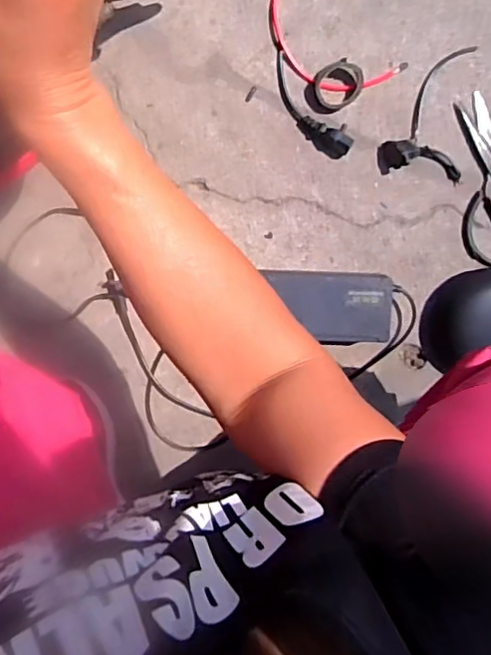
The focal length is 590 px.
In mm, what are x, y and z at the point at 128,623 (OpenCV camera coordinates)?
(-47, 119, 257)

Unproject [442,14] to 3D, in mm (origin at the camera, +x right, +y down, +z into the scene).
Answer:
(248, -393, 695)

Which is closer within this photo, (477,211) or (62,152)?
(62,152)

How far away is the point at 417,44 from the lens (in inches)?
27.61

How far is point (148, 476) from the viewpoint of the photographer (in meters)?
0.778

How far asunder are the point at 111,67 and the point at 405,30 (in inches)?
14.51

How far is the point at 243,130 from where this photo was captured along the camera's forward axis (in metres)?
0.719

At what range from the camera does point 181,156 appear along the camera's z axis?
722mm

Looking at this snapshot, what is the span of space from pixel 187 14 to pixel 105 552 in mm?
627

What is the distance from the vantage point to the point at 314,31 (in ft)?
2.286

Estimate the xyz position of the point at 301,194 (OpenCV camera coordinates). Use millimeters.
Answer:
(71, -169, 735)

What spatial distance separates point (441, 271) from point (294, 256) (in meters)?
0.194

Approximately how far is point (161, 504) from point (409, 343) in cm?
51.6

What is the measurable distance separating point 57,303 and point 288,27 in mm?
451

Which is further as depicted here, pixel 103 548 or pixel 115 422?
pixel 115 422

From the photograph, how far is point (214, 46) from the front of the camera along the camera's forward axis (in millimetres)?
698

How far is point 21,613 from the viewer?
0.876ft

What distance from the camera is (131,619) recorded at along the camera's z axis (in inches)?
10.20

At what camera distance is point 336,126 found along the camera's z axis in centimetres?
71.3

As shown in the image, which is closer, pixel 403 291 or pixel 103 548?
pixel 103 548

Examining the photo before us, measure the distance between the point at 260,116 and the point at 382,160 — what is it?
16.5cm
